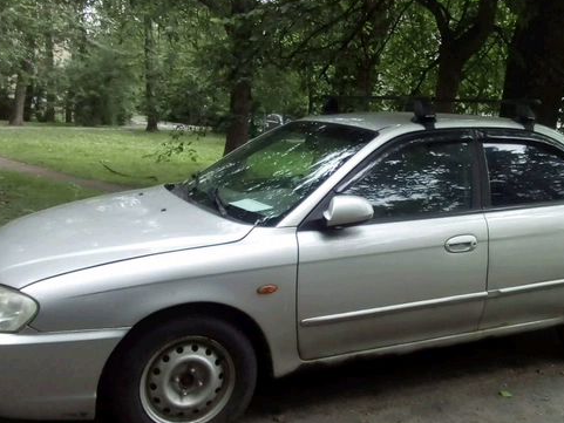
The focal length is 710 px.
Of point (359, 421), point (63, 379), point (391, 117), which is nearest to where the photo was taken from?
point (63, 379)

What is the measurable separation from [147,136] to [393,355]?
2851cm

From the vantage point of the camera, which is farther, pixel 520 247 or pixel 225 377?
pixel 520 247

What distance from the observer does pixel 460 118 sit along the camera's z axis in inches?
173

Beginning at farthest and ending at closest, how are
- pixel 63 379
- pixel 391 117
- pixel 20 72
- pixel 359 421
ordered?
1. pixel 20 72
2. pixel 391 117
3. pixel 359 421
4. pixel 63 379

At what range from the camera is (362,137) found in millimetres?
4033

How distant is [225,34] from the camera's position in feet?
28.0

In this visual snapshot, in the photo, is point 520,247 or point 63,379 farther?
point 520,247

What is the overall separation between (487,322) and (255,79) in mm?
4560

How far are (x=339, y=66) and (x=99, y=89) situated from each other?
32.3m

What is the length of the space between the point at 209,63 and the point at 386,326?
190 inches

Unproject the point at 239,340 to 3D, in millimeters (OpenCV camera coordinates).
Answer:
(-201, 615, 3406)

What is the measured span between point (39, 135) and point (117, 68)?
1328 cm

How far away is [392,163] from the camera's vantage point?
394 centimetres

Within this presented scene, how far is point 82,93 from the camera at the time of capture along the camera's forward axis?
3792cm

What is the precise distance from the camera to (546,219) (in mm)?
4179

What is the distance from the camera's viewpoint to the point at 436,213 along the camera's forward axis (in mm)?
3931

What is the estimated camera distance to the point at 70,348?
3061mm

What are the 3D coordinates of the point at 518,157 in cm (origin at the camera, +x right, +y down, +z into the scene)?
(147, -33, 434)

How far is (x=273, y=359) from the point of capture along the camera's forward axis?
11.6ft

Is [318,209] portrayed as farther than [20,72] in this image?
No

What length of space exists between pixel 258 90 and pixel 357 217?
5.59 meters

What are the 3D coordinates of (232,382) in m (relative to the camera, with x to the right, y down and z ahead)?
(-0.24, 0.82, 3.45)
